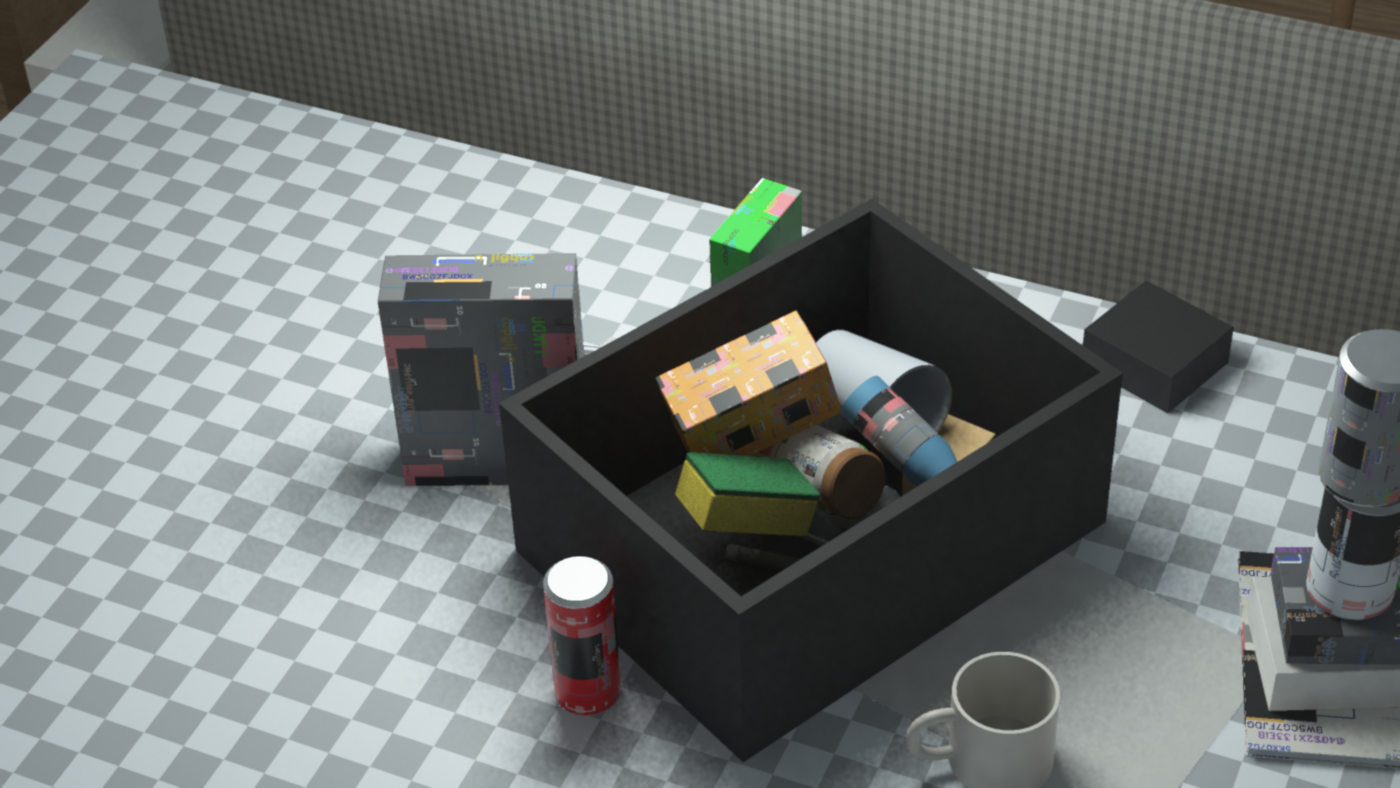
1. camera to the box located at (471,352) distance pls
2.08 m
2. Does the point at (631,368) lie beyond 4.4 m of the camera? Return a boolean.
false
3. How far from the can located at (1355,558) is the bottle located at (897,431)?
0.37 m
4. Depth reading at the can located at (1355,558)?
1.88 m
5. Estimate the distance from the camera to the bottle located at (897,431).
2.02 m
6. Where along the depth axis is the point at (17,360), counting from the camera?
2.33 m
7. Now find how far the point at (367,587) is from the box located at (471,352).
0.22 m
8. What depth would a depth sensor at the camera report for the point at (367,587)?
2.10 m
